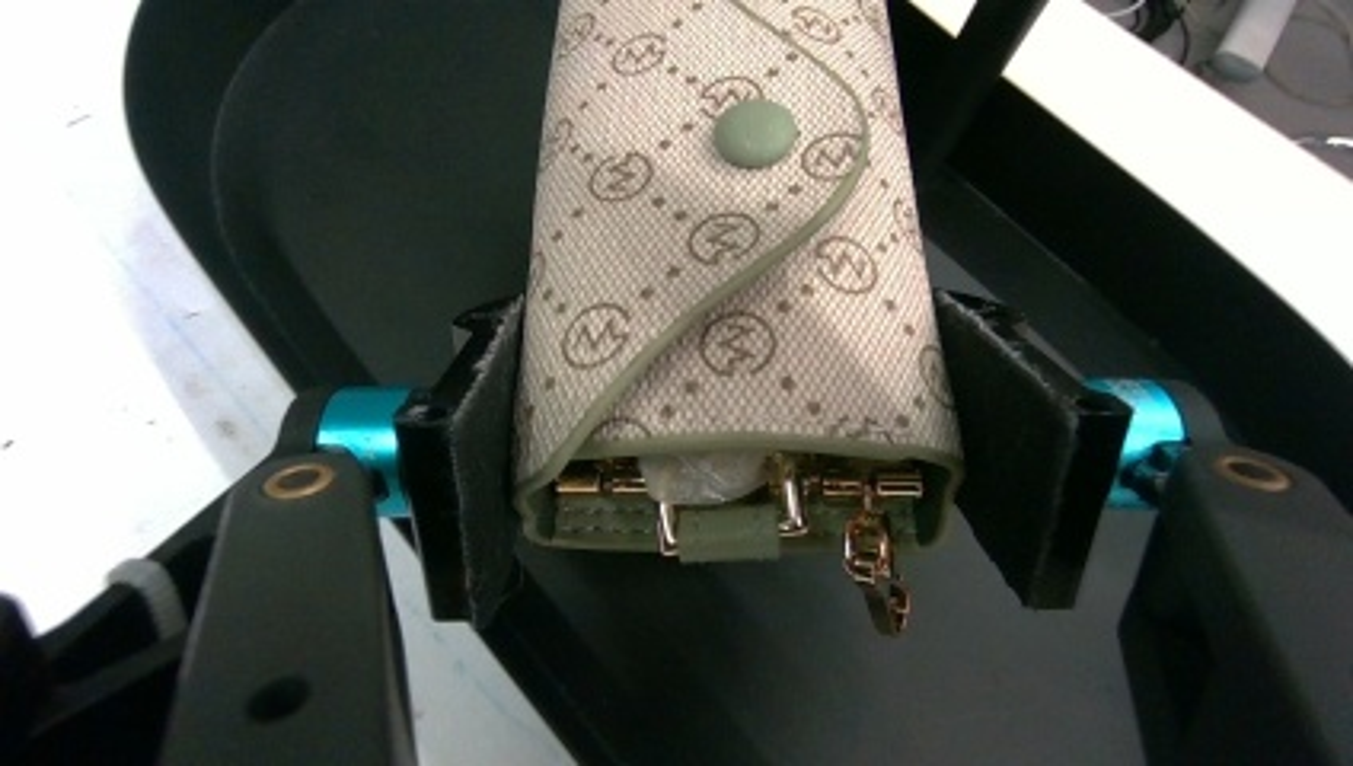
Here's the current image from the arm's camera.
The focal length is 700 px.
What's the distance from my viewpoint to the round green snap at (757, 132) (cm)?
9.1 cm
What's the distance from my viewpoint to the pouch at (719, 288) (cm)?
8.5 cm
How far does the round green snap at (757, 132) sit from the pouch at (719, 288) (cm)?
2.3 cm
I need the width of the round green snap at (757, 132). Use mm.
11 mm
